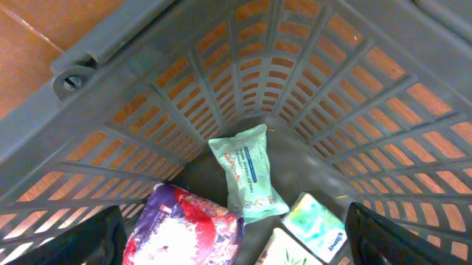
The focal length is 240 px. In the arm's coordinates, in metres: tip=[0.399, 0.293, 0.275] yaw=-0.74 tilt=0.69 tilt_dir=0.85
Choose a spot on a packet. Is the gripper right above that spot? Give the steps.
Packet: pixel (254, 199)
Where the gripper would land: (239, 198)
Gap right in the picture ≈ 0.019 m
Gap up in the picture ≈ -0.002 m
Picture right, in the arm's axes = (cos(yaw), sin(yaw)) = (cos(-0.74), sin(-0.74)) = (0.738, -0.674)
Picture up, in the arm's axes = (-sin(yaw), cos(yaw)) = (0.674, 0.738)
Move = gap right × picture right + gap up × picture up = 0.019 × (0.738, -0.674) + (-0.002) × (0.674, 0.738) = (0.013, -0.014) m
New position = tip + move = (0.399, 0.293) + (0.013, -0.014) = (0.412, 0.279) m
Distance to move = √(0.013² + (-0.014)²) = 0.019 m
Lined up (within 0.02 m)? 0.019 < 0.02, so yes
